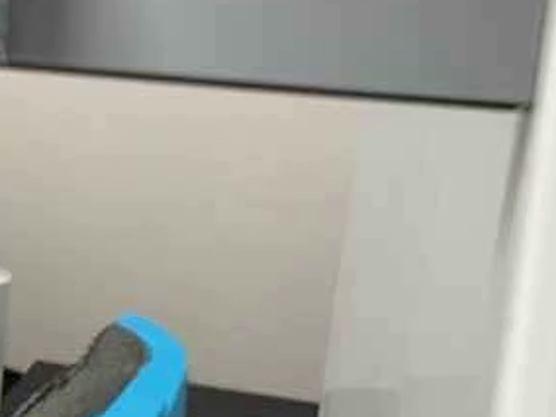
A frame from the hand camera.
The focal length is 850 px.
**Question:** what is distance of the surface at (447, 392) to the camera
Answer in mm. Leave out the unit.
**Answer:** 309

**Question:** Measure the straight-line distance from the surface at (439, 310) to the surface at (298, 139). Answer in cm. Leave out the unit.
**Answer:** 56.7

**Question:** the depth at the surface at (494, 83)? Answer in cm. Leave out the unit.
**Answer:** 18.5

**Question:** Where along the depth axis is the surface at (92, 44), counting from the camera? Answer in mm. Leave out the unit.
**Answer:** 196

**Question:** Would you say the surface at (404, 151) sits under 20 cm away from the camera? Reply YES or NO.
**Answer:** NO

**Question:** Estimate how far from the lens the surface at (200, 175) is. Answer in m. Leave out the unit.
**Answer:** 0.903

